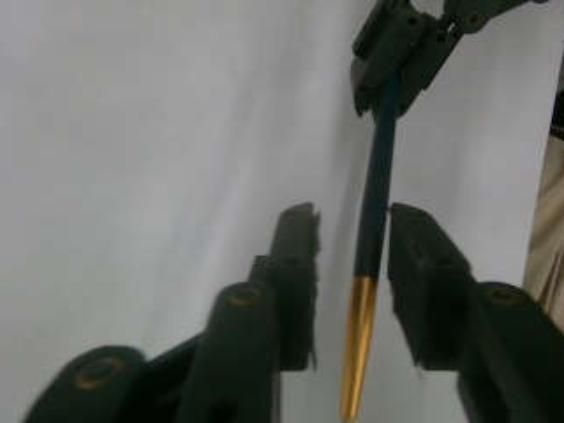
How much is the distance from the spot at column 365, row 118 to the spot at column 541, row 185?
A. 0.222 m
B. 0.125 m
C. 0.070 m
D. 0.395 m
A
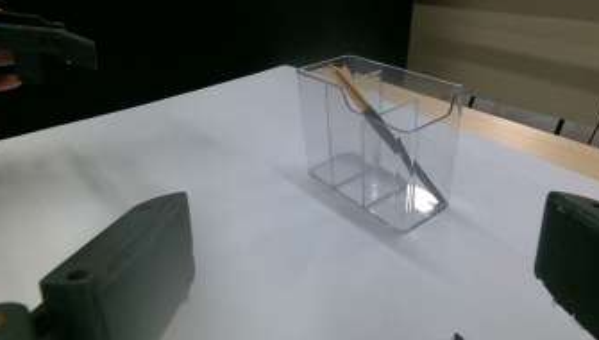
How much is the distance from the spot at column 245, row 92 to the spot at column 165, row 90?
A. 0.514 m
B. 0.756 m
A
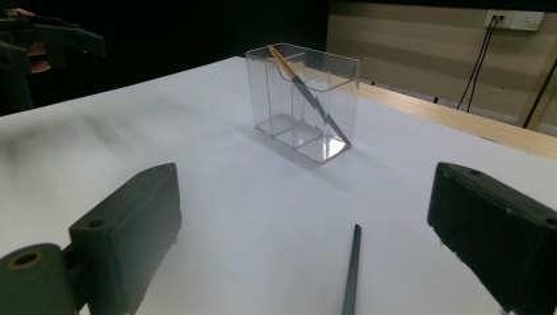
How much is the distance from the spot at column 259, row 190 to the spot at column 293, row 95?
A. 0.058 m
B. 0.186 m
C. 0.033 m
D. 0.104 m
D
